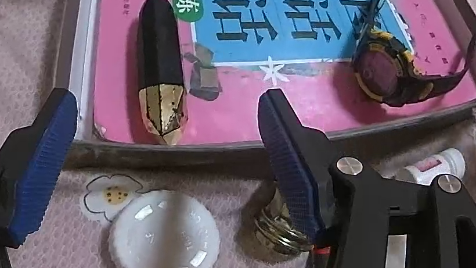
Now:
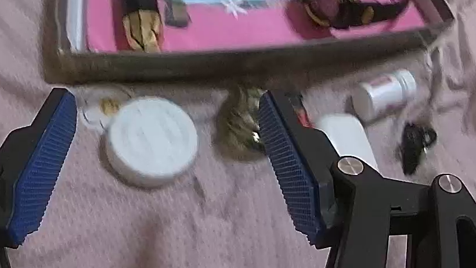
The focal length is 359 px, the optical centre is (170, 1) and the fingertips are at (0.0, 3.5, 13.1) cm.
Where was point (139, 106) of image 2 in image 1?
[152, 200]
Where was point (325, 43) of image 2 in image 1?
[377, 126]
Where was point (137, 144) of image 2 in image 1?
[146, 246]
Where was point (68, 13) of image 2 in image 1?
[71, 72]
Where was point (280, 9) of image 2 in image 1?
[327, 77]
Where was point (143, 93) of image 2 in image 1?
[158, 184]
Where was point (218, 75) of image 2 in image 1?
[250, 162]
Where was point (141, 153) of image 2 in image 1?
[150, 257]
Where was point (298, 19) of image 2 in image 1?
[346, 91]
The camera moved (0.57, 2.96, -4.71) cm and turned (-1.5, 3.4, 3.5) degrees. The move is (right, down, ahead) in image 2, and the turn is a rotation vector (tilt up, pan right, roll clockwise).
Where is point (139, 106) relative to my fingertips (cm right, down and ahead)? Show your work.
Match in image 1: (152, 200)
Lens distortion: too large to triangulate
Depth by eye ≈ 19.4 cm
Right of the camera ≈ -1.7 cm
Down from the camera ≈ 5.9 cm
From the fingertips = (right, down, depth) - fingertips = (-1.7, 5.9, 19.4) - (0.0, 3.5, 13.1) = (-1.7, 2.4, 6.3) cm
If I closed now, would that point be between the fingertips? no
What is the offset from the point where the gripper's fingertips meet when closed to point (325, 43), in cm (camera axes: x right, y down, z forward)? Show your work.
Match in image 1: (377, 126)
Lens distortion: too large to triangulate
Depth by eye ≈ 20.6 cm
Right of the camera ≈ 9.5 cm
Down from the camera ≈ 2.6 cm
From the fingertips = (right, down, depth) - fingertips = (9.5, 2.6, 20.6) - (0.0, 3.5, 13.1) = (9.5, -0.9, 7.5) cm
If I closed now, would that point be between the fingertips? no
